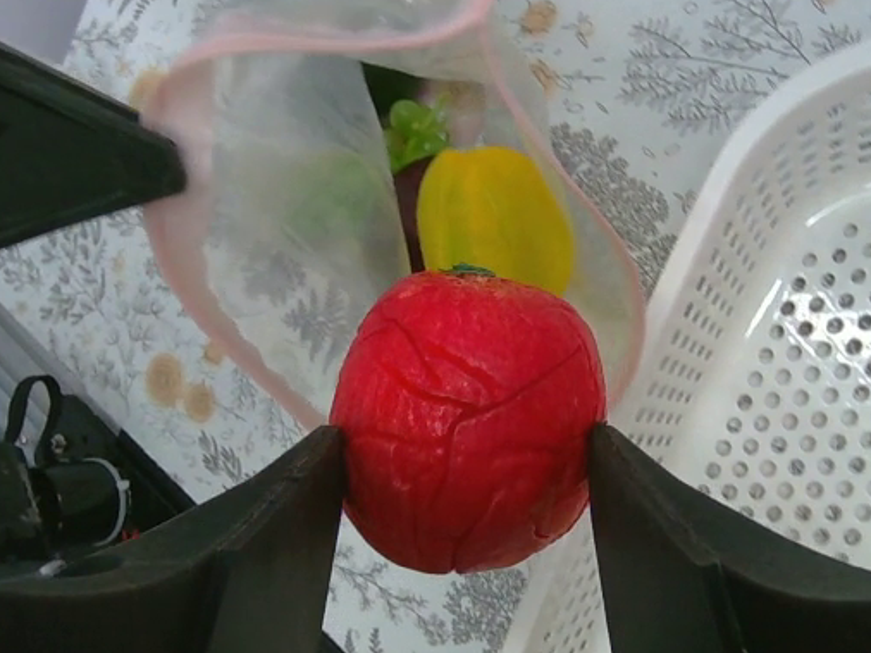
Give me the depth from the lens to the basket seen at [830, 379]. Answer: 0.302 m
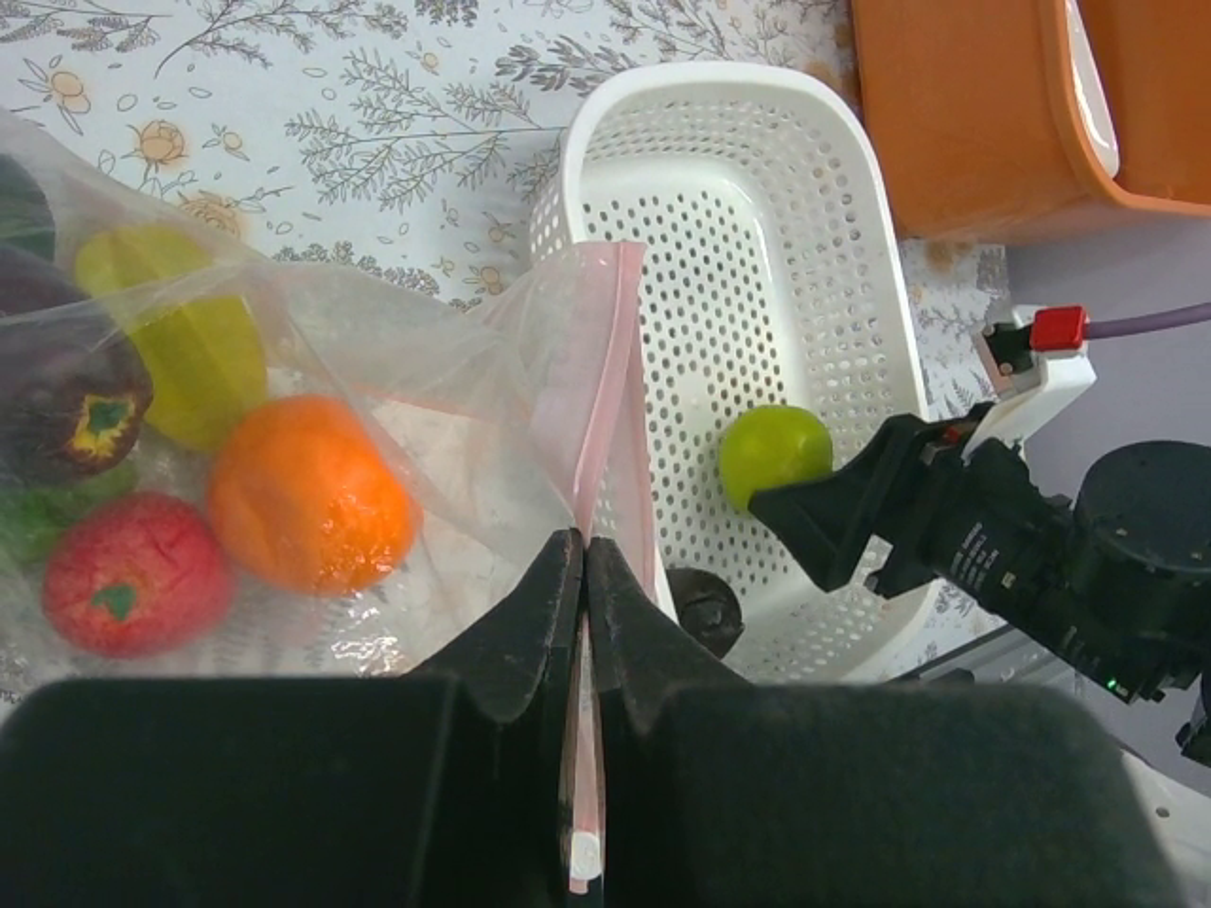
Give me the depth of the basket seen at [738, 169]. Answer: 0.494 m
